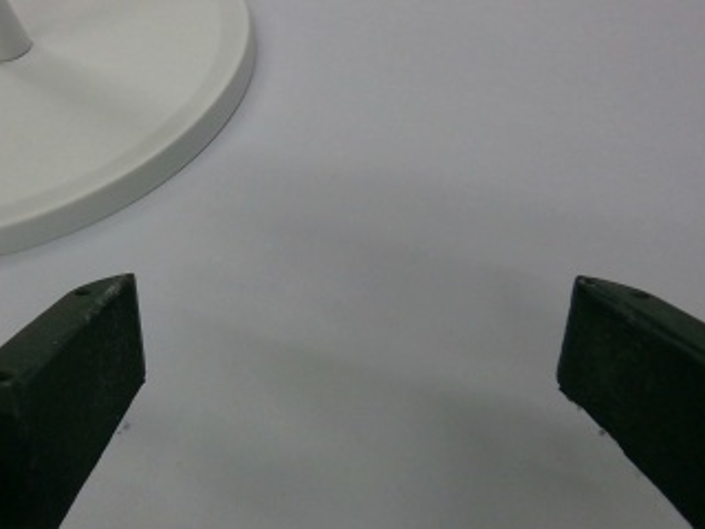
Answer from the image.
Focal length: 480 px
real distance the spot at pixel (457, 157) to the spot at pixel (540, 195) - 1.2 in
closer one (the spot at pixel (540, 195), the spot at pixel (549, 486)) - the spot at pixel (549, 486)
camera depth of the spot at pixel (441, 164) - 6.5 in
dist the spot at pixel (549, 486) to the spot at pixel (606, 111) - 5.4 in
